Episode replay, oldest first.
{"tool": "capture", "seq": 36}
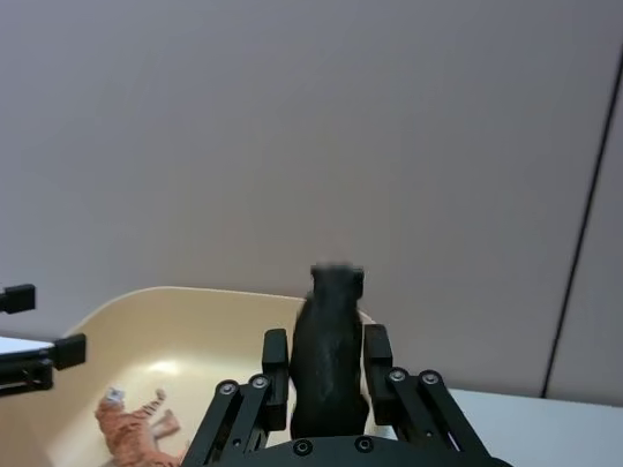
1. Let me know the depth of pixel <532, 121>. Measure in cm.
31.3 cm.
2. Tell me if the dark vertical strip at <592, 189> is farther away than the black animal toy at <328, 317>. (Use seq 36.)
Yep.
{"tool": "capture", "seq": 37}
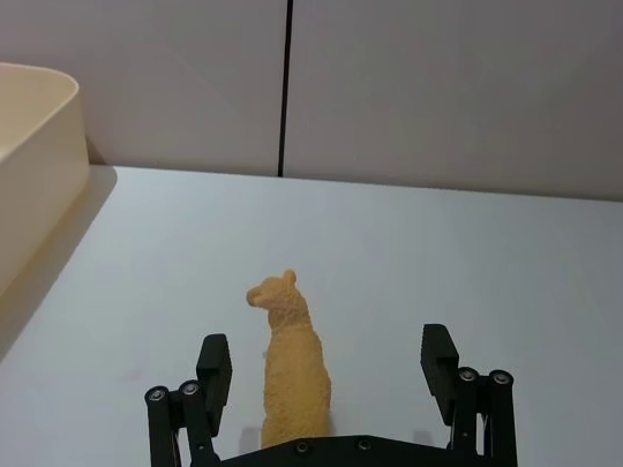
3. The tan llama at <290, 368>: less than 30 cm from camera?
Yep.
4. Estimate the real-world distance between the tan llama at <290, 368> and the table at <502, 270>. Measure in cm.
22.7 cm.
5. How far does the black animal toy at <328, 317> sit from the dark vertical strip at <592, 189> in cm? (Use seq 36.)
26.6 cm.
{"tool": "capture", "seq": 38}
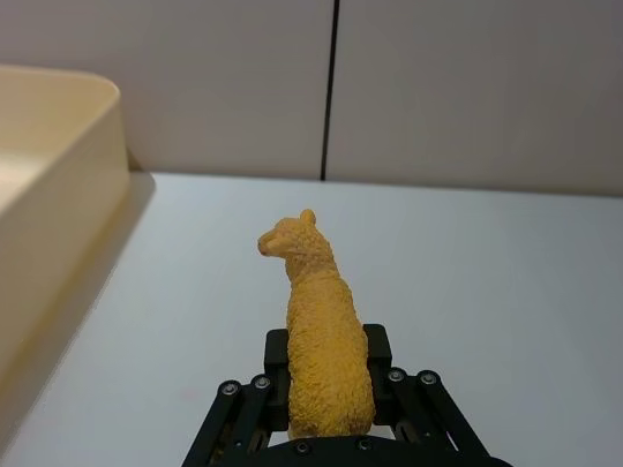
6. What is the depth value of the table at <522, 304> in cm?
29.8 cm.
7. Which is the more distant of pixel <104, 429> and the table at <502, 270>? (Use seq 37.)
The table at <502, 270>.
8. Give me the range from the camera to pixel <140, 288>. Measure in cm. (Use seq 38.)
28.4 cm.
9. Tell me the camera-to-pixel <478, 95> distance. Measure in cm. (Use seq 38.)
37.0 cm.
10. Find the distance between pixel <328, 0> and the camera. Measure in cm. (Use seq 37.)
34.5 cm.
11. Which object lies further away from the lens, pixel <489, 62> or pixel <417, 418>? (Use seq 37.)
Pixel <489, 62>.
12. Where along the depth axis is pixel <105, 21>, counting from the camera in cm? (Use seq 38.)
33.5 cm.
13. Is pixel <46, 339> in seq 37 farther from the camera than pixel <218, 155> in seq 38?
Nope.
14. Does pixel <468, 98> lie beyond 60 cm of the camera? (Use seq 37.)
Nope.
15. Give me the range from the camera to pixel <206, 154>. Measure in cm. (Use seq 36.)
36.6 cm.
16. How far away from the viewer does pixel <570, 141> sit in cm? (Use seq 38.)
39.5 cm.
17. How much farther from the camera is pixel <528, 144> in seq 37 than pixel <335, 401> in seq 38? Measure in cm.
28.4 cm.
